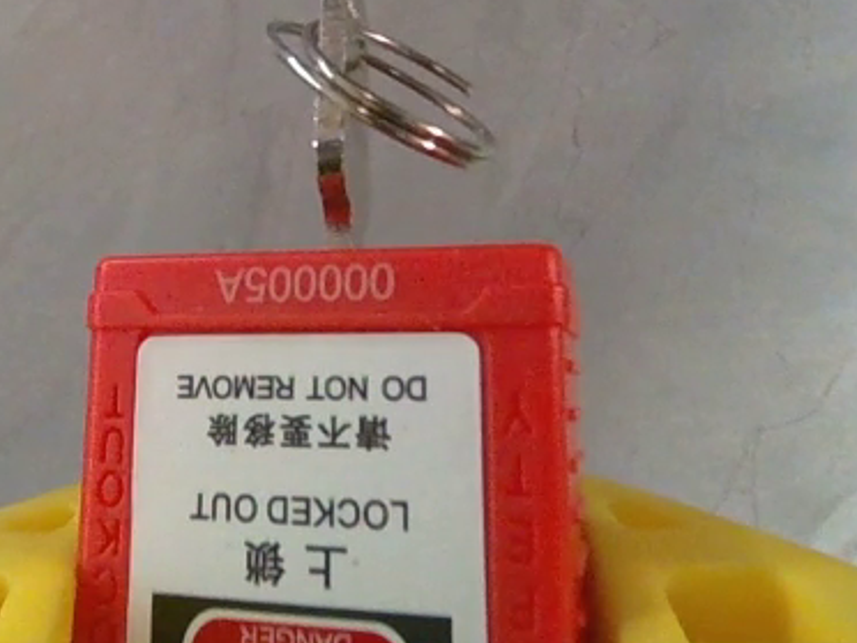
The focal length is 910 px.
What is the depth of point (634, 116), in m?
0.334
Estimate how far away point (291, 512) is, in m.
0.063
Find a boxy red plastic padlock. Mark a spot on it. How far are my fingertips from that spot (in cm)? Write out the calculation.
Where the fingertips would meet: at (335, 529), depth ≈ 9.3 cm
Boxy red plastic padlock: at (330, 312), depth ≈ 6.6 cm
Ahead = object depth − fingertip depth = 6.6 − 9.3 = -2.7 cm
Right of the fingertips ≈ -0.1 cm
Down from the fingertips ≈ -2.6 cm
Straight-line distance = √(ahead² + right² + down²) = √((-2.7)² + (-0.1)² + (-2.6)²) = 3.7 cm
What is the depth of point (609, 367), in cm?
29.4
